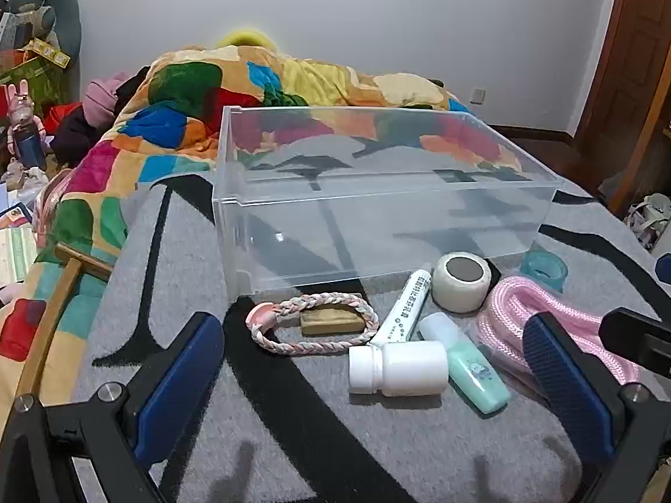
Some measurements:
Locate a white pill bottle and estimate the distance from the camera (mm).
(397, 368), 162mm

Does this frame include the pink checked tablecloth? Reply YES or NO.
NO

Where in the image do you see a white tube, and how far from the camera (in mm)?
(406, 307), 215mm

